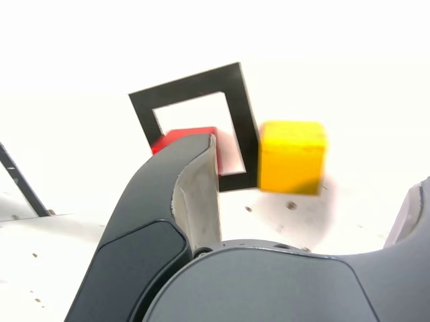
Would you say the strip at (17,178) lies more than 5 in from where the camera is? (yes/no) yes
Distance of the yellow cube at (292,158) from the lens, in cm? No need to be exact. 17
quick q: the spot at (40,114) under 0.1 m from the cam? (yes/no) no
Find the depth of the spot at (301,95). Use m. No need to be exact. 0.19
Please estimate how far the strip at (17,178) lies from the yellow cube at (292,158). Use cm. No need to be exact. 30
